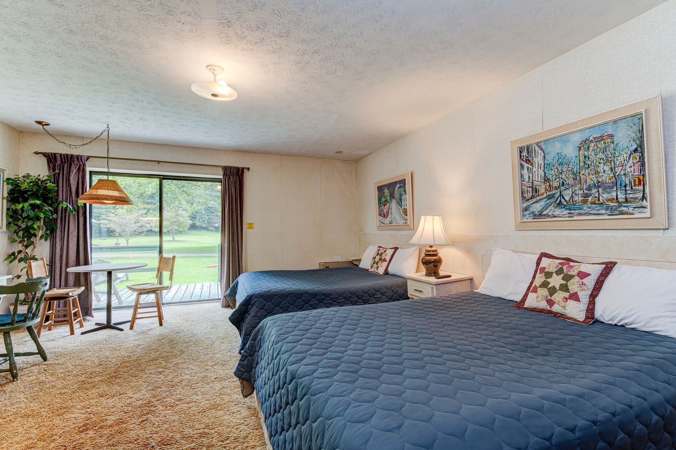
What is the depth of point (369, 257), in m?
4.67
